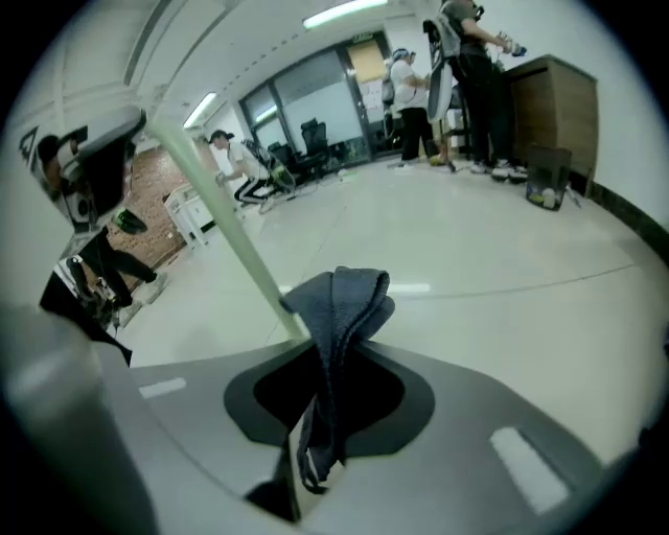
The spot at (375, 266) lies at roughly 40.7 centimeters from the camera.
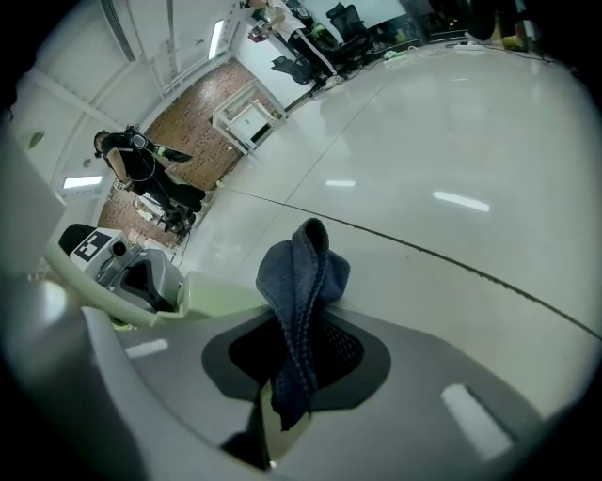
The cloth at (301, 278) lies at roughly 8.9 centimeters from the camera.
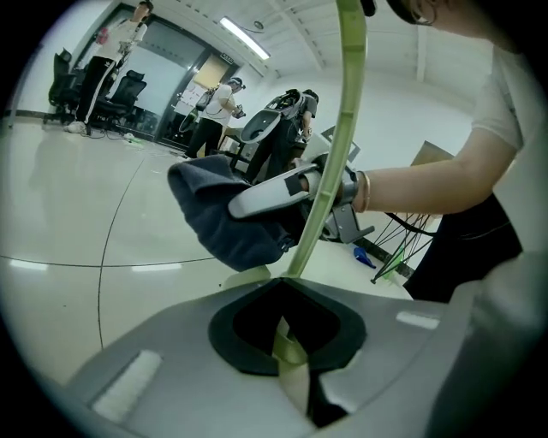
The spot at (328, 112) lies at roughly 160.0 centimeters from the camera.
